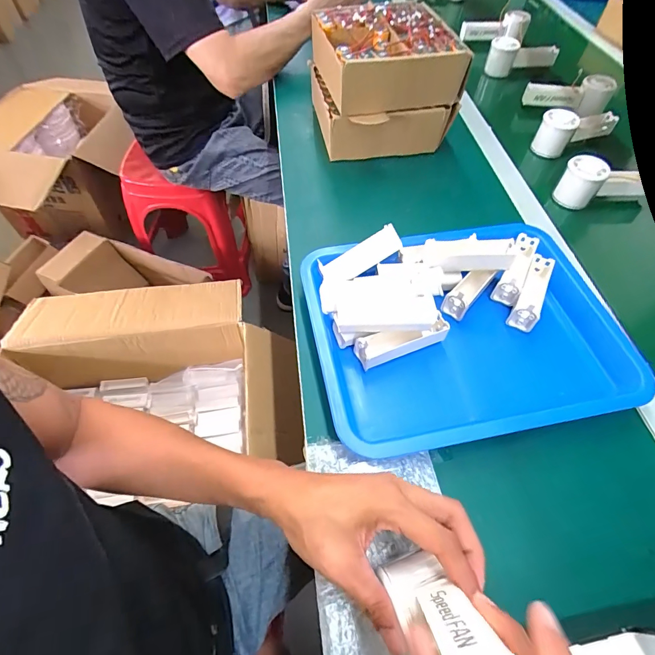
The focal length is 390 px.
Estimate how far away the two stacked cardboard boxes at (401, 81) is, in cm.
61.5
